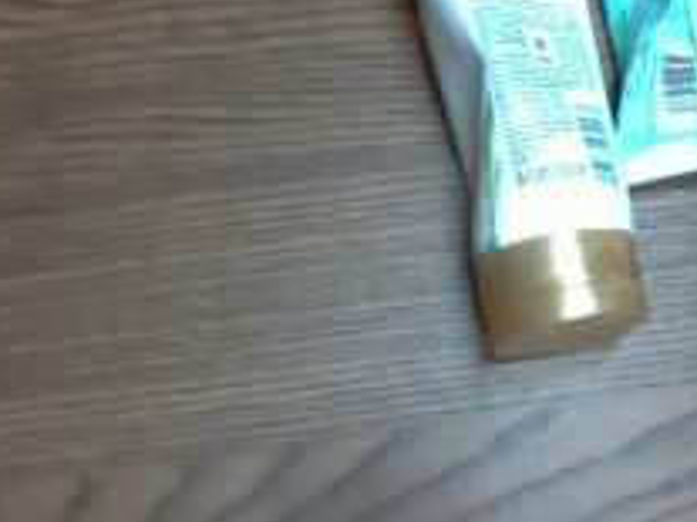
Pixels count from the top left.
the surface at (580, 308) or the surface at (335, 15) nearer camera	surface at (580, 308)
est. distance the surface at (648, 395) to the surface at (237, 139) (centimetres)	15.4
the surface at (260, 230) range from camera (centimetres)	35.8
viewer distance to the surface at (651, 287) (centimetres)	34.4
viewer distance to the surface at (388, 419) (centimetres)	34.2
